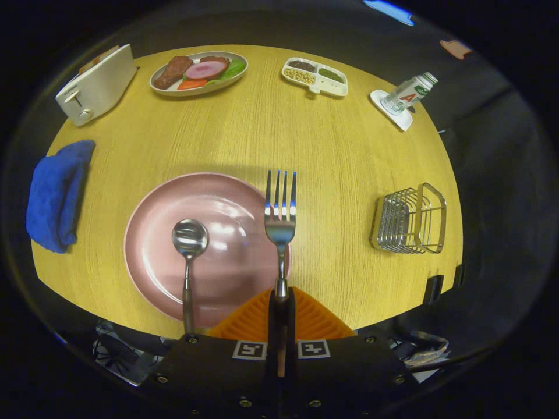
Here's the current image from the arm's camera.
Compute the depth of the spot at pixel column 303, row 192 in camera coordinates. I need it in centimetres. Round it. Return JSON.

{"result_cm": 26}

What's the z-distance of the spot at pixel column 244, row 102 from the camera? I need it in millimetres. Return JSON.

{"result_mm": 273}

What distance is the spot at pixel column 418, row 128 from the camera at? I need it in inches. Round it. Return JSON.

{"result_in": 16}

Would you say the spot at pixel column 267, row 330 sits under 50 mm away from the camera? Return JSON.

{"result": false}

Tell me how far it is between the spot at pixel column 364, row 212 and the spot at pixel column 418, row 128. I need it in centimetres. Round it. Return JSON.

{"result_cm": 43}

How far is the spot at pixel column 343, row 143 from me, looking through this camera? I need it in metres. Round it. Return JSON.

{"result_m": 0.30}

